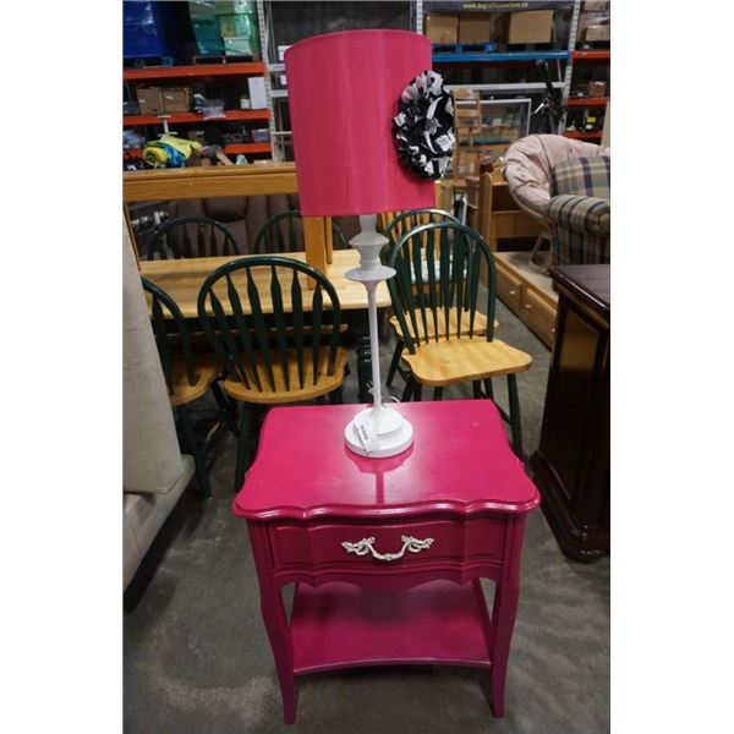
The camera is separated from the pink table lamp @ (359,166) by 86.8cm.
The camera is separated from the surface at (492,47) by 417.1cm.
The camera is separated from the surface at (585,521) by 157.1cm.
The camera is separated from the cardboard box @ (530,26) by 405.4cm.
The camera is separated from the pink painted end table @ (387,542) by 101.5cm.
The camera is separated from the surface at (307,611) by 133.9cm.
